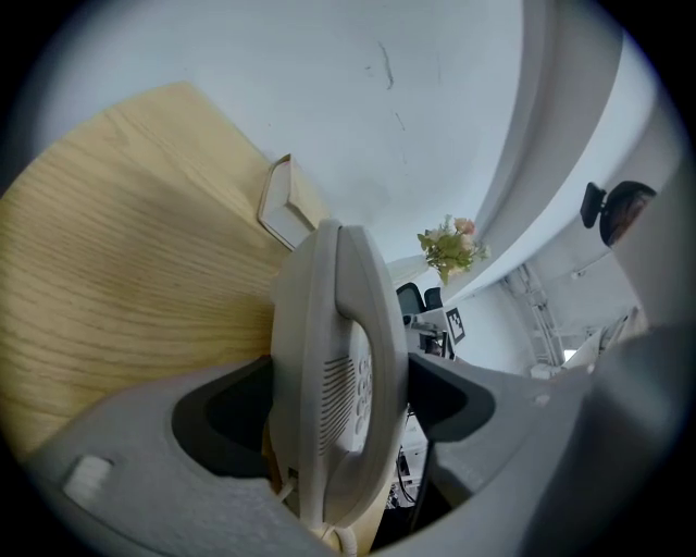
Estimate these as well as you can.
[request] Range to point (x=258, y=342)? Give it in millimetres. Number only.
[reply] 114
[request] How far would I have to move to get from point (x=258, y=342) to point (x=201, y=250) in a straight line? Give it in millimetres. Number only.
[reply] 81
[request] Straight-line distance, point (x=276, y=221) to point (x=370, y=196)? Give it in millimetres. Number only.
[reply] 299
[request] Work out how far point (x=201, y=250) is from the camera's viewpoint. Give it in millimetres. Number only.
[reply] 96
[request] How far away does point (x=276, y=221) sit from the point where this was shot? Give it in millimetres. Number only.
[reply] 170
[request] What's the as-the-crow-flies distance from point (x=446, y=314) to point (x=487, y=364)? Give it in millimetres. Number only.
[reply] 3876
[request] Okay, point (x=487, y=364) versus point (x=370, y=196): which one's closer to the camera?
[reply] point (x=370, y=196)
